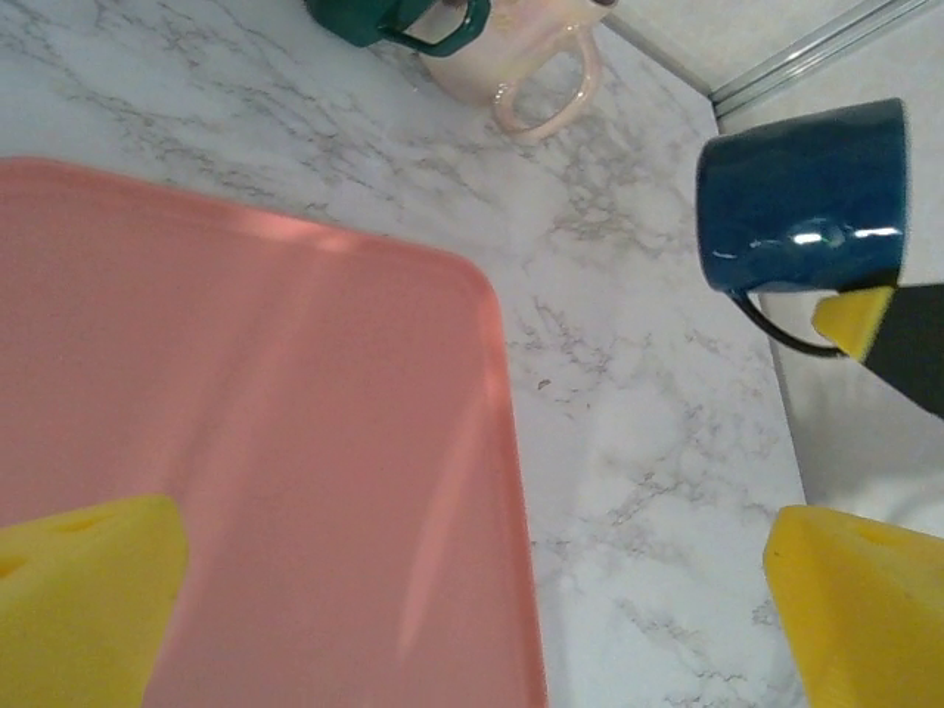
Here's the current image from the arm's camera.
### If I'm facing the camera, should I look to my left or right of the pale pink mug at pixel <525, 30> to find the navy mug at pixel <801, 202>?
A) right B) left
B

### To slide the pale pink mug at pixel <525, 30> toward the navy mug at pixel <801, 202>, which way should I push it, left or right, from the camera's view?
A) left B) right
B

